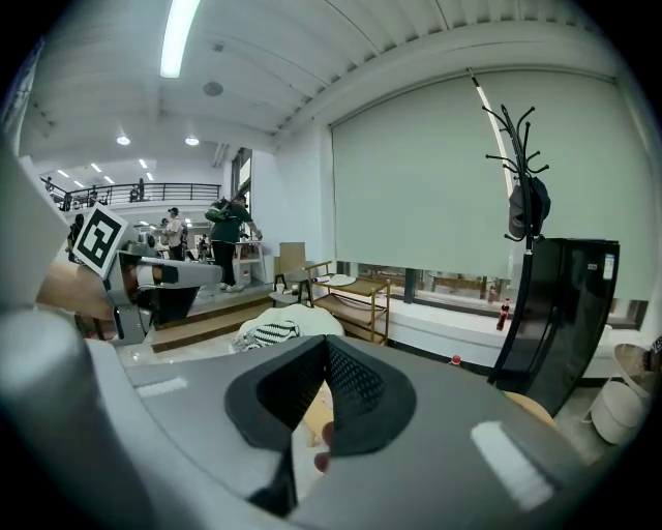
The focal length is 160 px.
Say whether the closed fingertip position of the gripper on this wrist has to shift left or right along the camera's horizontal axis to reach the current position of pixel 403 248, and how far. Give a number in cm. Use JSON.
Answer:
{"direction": "right", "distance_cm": 67.8}

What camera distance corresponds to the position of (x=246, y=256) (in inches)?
94.41

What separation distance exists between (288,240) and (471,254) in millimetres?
2113

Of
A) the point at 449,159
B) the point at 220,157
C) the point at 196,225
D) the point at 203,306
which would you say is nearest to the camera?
the point at 449,159

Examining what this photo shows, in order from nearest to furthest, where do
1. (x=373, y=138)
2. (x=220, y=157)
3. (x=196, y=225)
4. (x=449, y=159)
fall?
(x=449, y=159), (x=373, y=138), (x=220, y=157), (x=196, y=225)

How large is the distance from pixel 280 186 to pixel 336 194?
100.5 centimetres

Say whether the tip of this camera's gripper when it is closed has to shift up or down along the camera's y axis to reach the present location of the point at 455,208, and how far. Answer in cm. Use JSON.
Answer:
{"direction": "up", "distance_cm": 42.4}

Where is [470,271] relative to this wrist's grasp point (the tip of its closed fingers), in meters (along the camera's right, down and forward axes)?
(1.075, 0.050, 0.825)

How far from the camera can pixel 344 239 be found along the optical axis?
1.76 m

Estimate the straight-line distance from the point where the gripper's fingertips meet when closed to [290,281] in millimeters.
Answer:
1749

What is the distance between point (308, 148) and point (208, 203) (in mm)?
6430

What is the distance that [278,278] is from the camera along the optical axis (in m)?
1.76

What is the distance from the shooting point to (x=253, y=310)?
1862 mm

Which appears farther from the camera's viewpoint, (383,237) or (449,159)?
(383,237)

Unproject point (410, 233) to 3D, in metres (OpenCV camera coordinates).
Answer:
(0.704, -0.211, 1.238)

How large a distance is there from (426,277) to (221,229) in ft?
8.51

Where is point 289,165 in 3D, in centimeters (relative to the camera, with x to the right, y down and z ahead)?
(-55.4, -133.2, 201.5)

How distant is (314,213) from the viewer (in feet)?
5.79

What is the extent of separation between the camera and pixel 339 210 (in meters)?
1.75

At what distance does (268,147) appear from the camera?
6.963 ft

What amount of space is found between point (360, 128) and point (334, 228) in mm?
1165

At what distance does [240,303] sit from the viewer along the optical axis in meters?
1.84

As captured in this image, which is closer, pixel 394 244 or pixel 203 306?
pixel 394 244

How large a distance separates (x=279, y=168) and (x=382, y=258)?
6.674 ft

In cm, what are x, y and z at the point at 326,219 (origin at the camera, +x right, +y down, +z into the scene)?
(-1.7, -43.5, 175.1)

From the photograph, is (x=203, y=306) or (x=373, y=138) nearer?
(x=373, y=138)

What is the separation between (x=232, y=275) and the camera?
220.1 centimetres
